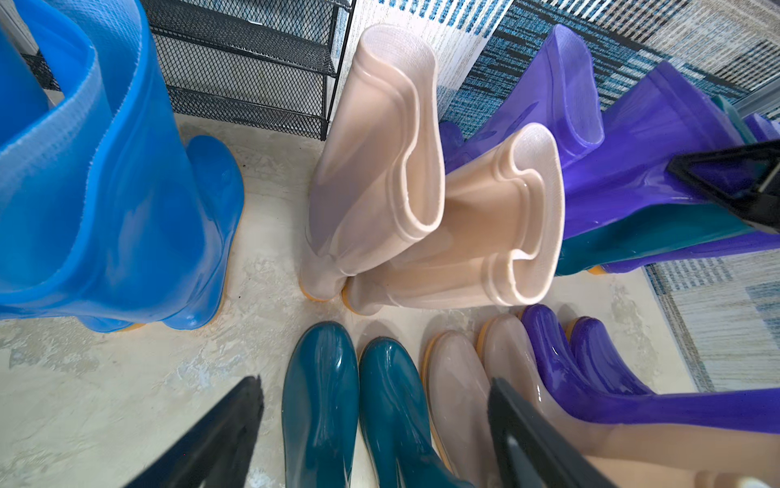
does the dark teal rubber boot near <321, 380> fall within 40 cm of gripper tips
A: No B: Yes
B
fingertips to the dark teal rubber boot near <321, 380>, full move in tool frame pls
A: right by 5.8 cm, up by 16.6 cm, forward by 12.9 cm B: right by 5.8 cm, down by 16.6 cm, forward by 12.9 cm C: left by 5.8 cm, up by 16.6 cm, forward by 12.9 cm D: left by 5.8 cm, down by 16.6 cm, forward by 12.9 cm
D
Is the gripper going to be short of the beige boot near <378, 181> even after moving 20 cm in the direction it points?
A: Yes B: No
B
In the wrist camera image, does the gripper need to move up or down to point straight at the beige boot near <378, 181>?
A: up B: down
A
